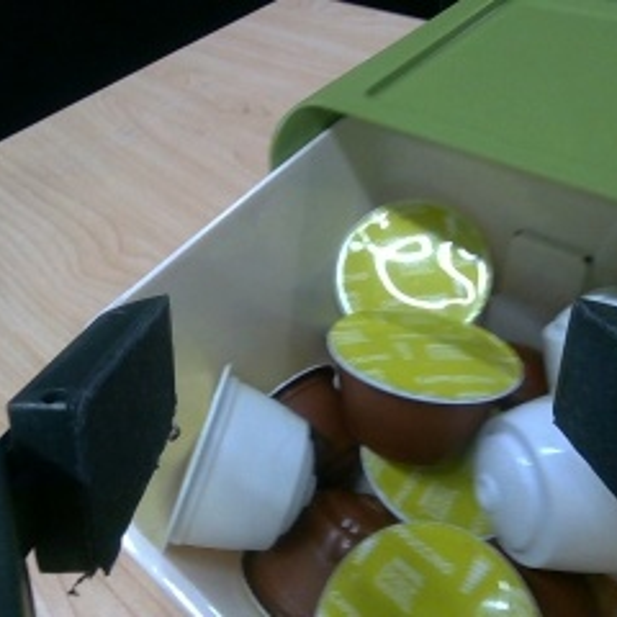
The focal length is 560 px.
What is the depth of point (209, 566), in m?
0.16
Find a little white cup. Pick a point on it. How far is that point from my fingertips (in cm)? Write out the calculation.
Where the fingertips would meet: pixel (354, 340), depth ~ 11.2 cm
Little white cup: pixel (248, 482), depth ~ 13.9 cm
Forward = object depth - fingertip depth = 13.9 - 11.2 = 2.7 cm
Right of the fingertips ~ -2.4 cm
Down from the fingertips ~ 3.7 cm
Distance = sqrt(forward**2 + right**2 + down**2) = sqrt(2.7**2 + (-2.4)**2 + 3.7**2) = 5.2 cm
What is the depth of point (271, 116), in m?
0.42
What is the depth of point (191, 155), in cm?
39.1
